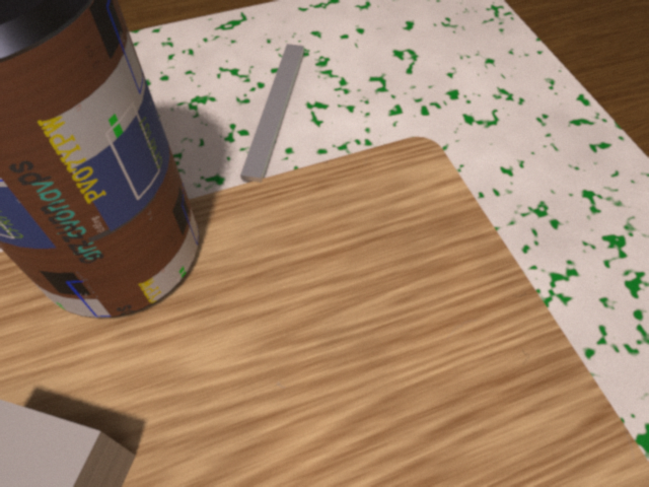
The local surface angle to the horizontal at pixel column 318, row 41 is 0 degrees.
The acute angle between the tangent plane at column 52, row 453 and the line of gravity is 90 degrees.
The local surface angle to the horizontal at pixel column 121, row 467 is 90 degrees.
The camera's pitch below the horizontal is 57 degrees.
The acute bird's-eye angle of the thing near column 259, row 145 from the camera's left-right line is 79 degrees.
